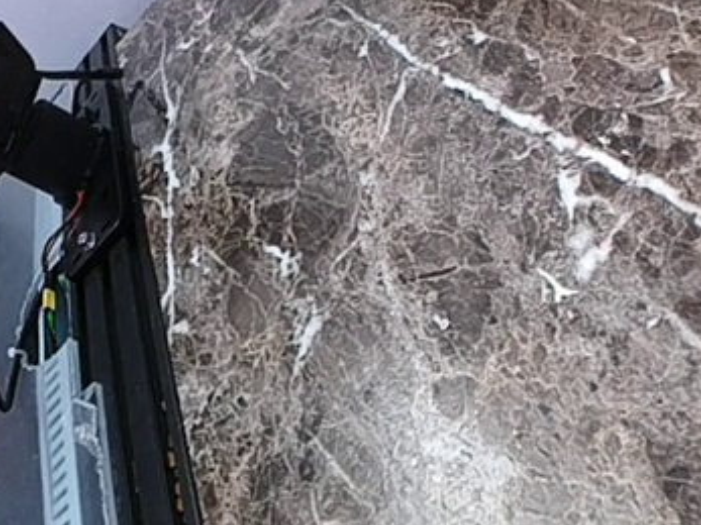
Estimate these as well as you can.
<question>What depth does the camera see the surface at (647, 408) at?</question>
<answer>0.190 m.</answer>
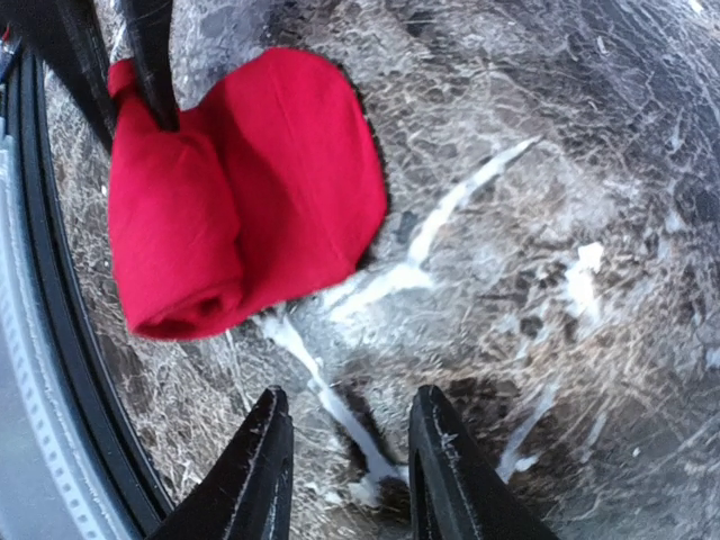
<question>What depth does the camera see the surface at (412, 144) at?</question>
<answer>0.096 m.</answer>
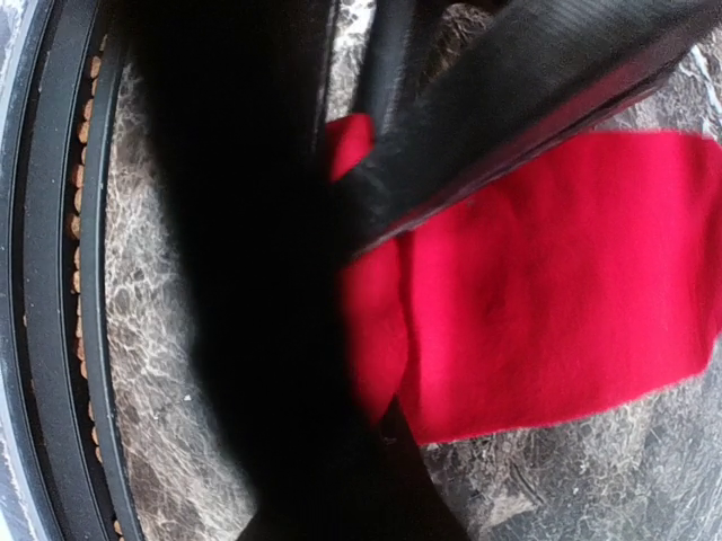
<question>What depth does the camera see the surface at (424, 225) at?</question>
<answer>0.091 m.</answer>
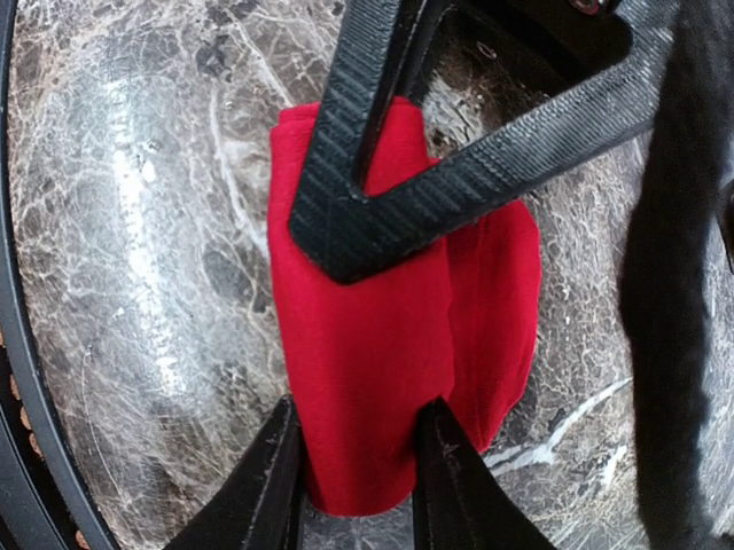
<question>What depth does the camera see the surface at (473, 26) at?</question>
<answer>0.102 m.</answer>
